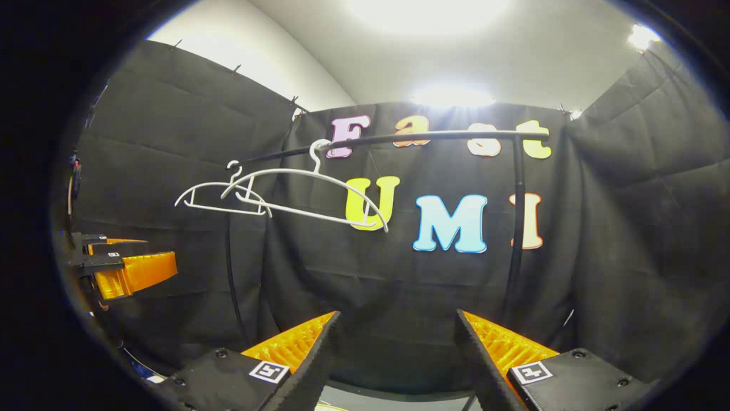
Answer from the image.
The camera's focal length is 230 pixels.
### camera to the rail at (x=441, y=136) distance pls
15 inches

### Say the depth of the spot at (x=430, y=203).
41 inches

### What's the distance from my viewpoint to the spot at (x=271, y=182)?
53 inches

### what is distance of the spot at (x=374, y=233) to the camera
42 inches

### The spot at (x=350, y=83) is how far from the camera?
106 inches

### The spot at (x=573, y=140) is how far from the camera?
30 inches

